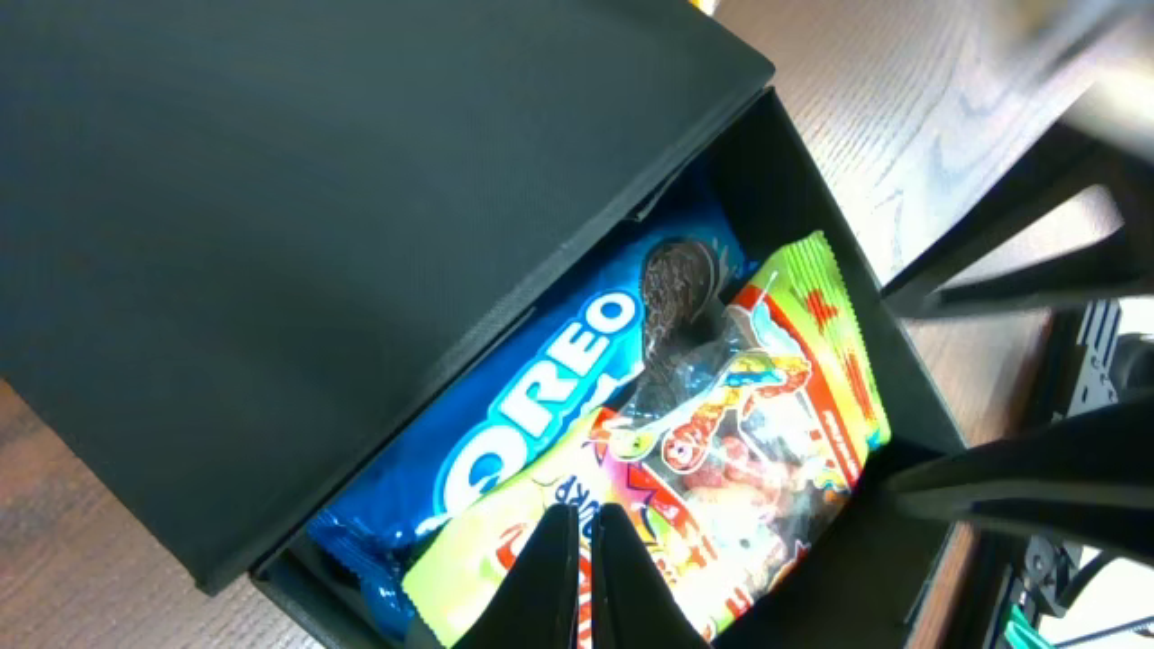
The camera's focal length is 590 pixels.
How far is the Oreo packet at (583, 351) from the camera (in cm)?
19.2
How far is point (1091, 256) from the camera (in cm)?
16.7
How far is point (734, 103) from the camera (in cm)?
17.4
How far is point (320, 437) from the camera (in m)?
0.109
